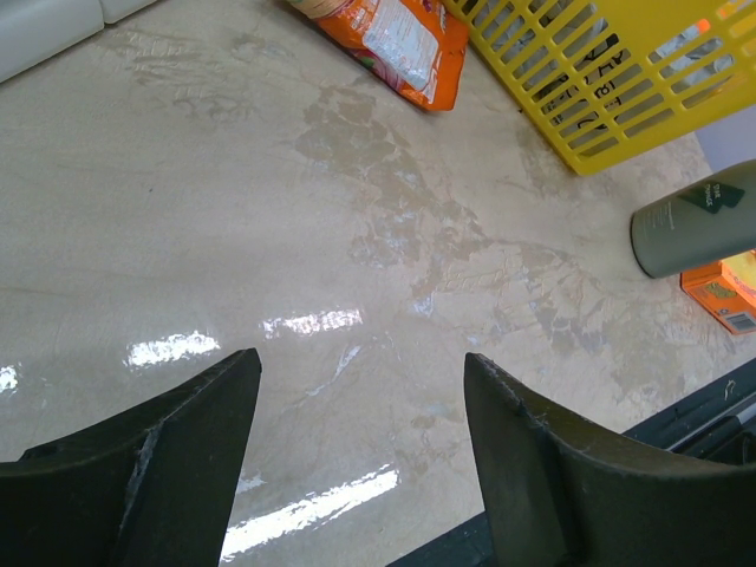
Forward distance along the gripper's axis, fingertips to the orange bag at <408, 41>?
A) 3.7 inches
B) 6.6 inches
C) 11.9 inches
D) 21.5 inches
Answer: C
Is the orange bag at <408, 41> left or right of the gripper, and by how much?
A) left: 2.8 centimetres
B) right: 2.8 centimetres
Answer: B
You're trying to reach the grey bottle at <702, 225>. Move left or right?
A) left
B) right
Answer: B
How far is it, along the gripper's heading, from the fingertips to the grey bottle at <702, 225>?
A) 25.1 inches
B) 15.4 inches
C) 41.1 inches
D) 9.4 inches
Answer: D
